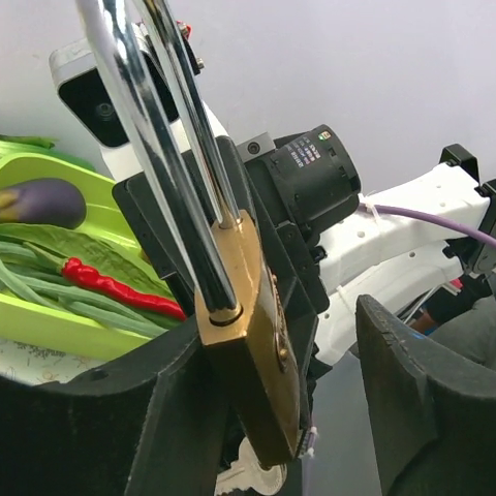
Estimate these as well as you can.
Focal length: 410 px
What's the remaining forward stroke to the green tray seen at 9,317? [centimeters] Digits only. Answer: 10.7
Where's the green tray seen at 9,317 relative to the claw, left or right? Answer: left
